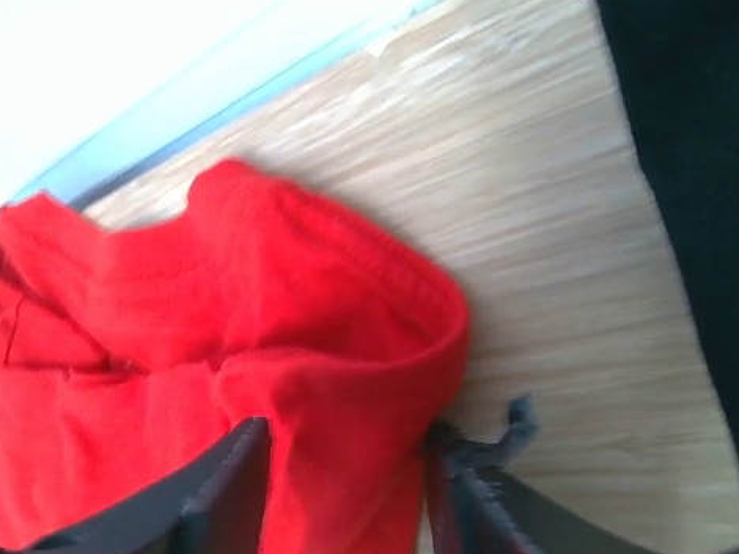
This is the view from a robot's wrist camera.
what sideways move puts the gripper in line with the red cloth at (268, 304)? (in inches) left: 0.8 inches
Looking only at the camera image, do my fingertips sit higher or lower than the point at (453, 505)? higher
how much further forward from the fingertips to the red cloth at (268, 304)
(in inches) around 1.1 inches
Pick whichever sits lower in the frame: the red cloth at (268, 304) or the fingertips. the fingertips
